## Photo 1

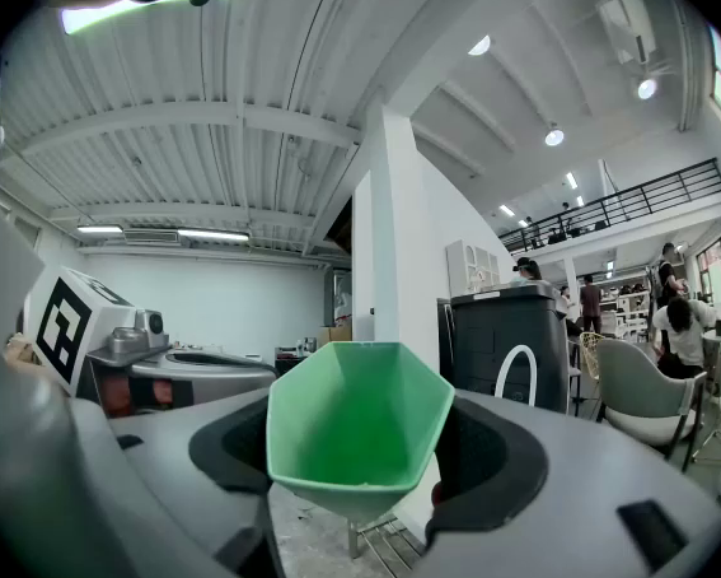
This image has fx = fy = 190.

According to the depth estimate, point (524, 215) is 15.9 feet from the camera.
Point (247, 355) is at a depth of 11.6 feet.
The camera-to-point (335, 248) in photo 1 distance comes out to 12.7 feet.
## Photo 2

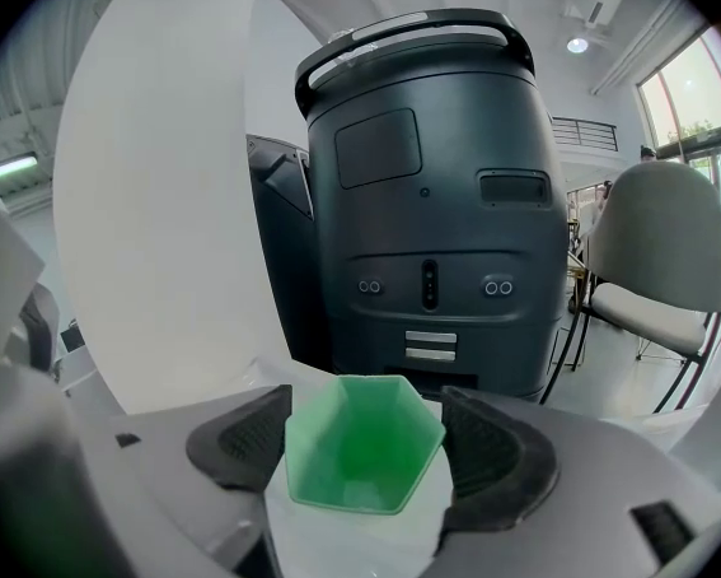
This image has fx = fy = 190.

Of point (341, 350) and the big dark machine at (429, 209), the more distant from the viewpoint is point (341, 350).
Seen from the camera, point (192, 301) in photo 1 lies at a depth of 10.7 feet.
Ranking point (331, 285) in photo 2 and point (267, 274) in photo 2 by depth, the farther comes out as point (331, 285) in photo 2.
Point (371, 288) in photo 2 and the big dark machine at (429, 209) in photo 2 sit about 0.6 feet from each other.
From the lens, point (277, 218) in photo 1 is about 9.3 feet away.
